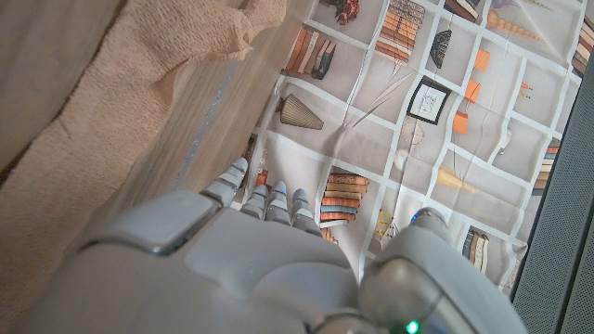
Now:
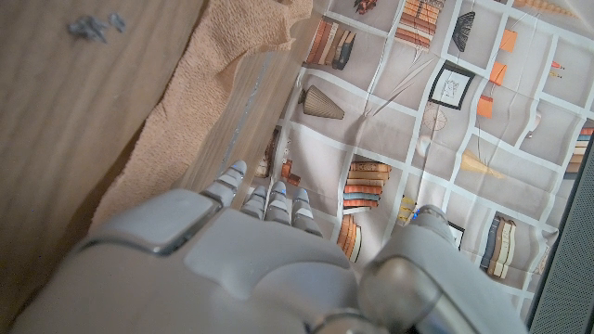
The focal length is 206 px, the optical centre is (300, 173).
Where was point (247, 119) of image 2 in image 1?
[209, 129]
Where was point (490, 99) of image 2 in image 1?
[465, 116]
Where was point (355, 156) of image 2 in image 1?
[334, 168]
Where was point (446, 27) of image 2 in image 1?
[424, 43]
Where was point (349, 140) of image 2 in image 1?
[327, 151]
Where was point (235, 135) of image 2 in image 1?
[193, 148]
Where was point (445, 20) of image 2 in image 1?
[423, 37]
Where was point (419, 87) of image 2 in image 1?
[397, 101]
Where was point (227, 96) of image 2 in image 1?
[167, 110]
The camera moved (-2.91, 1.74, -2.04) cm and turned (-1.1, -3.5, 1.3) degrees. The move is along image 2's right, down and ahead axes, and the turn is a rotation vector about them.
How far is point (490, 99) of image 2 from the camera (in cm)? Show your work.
In image 1: (465, 116)
Lens distortion: small
Corrected for the turn = (465, 116) rotated by (1.1, 3.5, -1.3) degrees = (486, 104)
Disparity in y = 104 - 99 = 5 px, too small to triangulate
Depth ≈ 58.8 cm
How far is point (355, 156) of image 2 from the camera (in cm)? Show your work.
In image 1: (334, 168)
Lens distortion: small
Corrected for the turn = (334, 168) rotated by (1.1, 3.5, -1.3) degrees = (347, 163)
Disparity in x = 347 - 355 = -8 px, too small to triangulate
Depth ≈ 57.0 cm
